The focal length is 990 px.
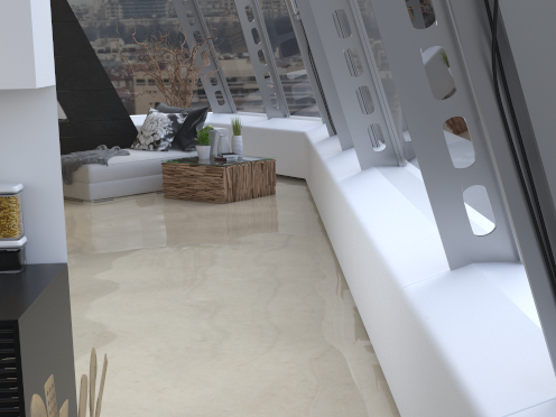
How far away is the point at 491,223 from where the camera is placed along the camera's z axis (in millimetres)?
4615

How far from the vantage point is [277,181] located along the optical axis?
41.0 ft

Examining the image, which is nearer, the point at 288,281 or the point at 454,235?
the point at 454,235

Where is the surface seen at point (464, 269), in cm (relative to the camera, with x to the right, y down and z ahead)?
(77, 25, 408)

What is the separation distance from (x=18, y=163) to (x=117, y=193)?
299 inches

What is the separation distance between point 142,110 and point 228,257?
6.67m

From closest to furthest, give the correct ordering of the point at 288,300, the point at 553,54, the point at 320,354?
1. the point at 553,54
2. the point at 320,354
3. the point at 288,300

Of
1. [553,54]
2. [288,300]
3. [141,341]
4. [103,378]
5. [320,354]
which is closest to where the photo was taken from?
[103,378]

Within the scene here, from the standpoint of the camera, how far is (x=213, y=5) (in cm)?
1376

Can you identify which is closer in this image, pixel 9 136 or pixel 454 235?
pixel 9 136

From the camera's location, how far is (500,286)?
3713 millimetres

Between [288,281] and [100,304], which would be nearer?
[100,304]

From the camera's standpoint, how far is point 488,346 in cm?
315

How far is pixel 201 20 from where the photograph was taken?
46.5 feet

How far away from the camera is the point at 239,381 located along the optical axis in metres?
4.97

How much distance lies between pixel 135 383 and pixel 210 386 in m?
0.39

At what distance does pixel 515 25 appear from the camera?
2.38m

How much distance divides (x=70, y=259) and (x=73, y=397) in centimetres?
437

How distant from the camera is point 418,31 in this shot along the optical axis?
397 centimetres

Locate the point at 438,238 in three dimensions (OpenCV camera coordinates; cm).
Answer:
(77, 14, 474)

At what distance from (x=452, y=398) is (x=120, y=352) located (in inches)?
112

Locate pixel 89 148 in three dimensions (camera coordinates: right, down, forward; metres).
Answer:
(-2.48, -0.79, 13.19)

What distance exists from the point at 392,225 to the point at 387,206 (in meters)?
0.57
